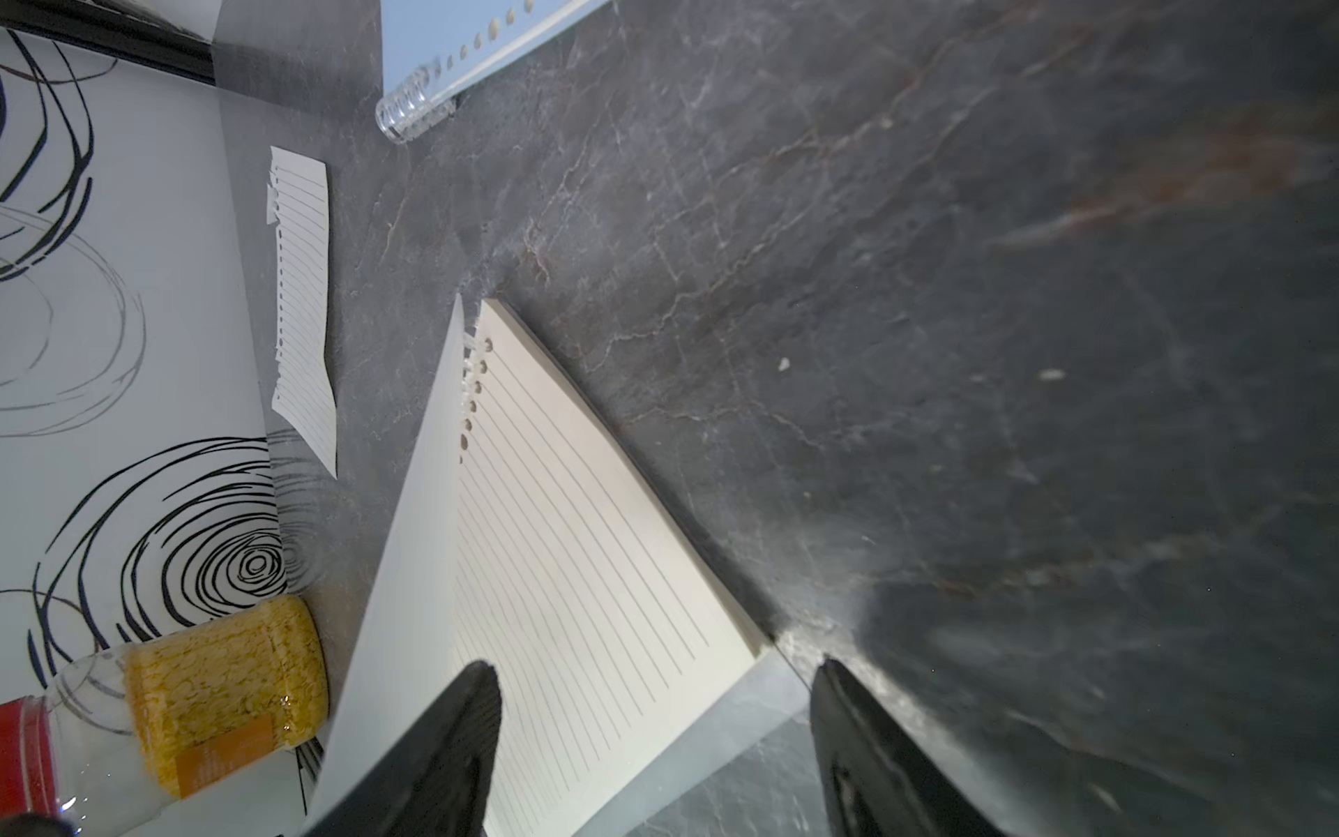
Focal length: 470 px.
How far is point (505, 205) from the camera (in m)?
0.171
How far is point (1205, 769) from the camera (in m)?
0.070
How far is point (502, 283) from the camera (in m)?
0.179
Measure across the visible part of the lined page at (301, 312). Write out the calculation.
Real size ≈ 20.7 cm
Edge pixels: (299, 155), (304, 439)
Size in the image = √((304 − 299)² + (439 − 155)²) = 284 px
